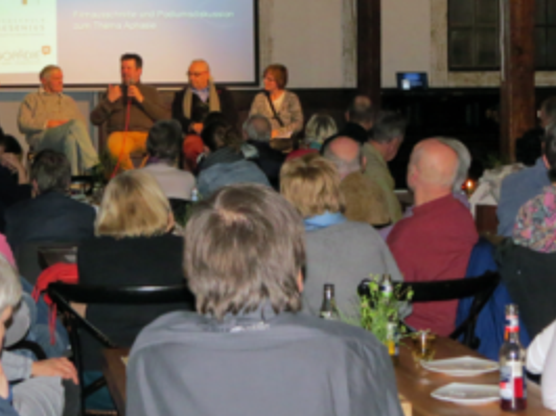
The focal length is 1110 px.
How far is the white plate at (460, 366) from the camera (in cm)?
291.4
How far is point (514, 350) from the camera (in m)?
2.549
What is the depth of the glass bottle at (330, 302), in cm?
293.2
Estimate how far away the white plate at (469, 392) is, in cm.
265.0
